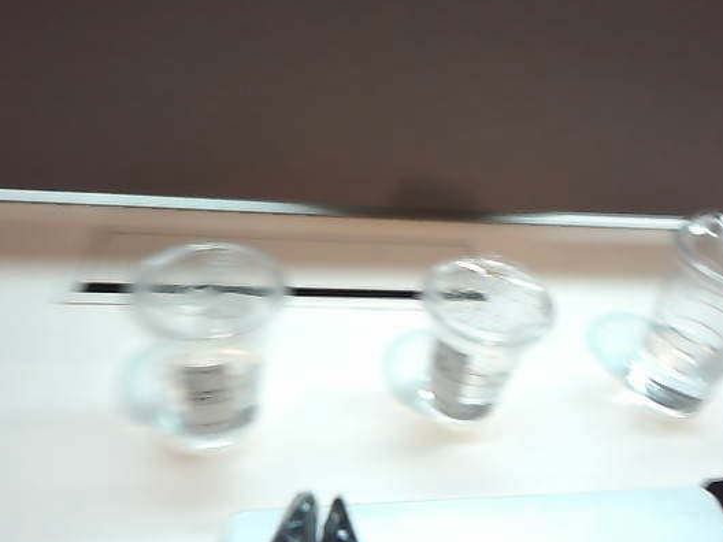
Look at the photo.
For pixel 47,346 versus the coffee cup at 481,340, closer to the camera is the coffee cup at 481,340.
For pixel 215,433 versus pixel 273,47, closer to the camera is pixel 215,433.
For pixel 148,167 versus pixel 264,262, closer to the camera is pixel 264,262.
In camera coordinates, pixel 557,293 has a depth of 24.8 in.
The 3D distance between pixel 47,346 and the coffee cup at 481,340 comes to 13.7 in.
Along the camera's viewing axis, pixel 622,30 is 22.7 in out.
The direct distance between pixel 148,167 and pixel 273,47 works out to 7.3 in.
